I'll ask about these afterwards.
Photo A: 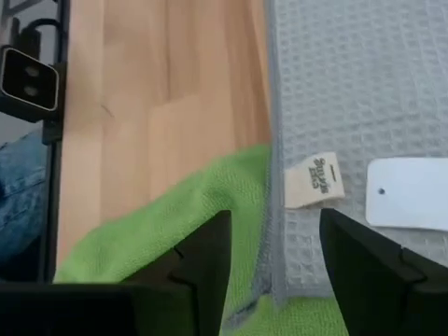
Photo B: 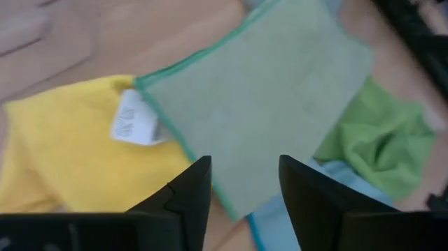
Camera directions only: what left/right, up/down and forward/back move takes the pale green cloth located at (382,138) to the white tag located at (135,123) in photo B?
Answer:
Left 32 cm, up 2 cm, back 13 cm.
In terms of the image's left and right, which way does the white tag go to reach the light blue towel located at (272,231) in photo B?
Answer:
Right.
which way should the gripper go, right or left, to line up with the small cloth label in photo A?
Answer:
Right.
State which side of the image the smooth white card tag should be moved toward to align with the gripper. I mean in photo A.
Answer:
Left.
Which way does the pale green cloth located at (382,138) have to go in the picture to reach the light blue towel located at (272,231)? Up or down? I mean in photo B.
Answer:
Down.
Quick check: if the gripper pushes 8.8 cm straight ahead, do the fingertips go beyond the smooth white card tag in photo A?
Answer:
Yes.
